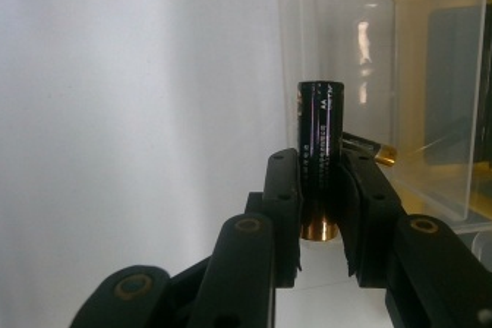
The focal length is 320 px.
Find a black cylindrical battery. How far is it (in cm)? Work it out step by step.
Location: (321, 94)
Opposite edges: (321, 82), (321, 239)
Apparent span = 239 − 82 = 157 px
True span ≈ 5.1 cm
Distance from the camera = focal length × true span ÷ apparent span = 320 × 5.1 ÷ 157 = 10.4 cm
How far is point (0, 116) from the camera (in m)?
0.191
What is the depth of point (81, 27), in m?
0.187
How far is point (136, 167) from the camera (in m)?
0.211
